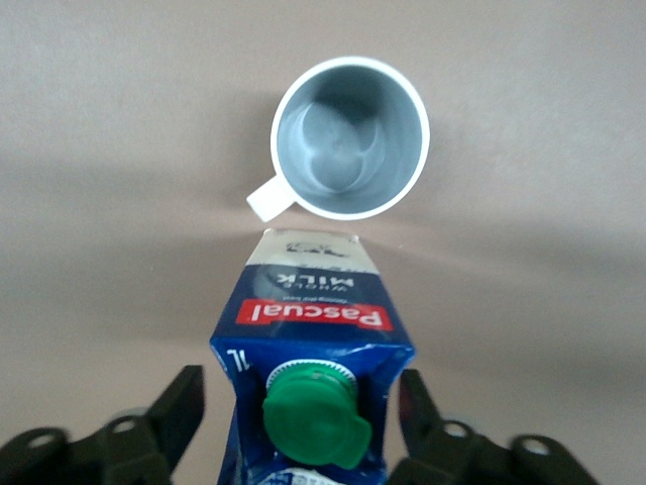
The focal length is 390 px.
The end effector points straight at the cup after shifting 3 centimeters to the right and 14 centimeters up.
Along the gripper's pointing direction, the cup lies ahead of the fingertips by 14 centimeters.
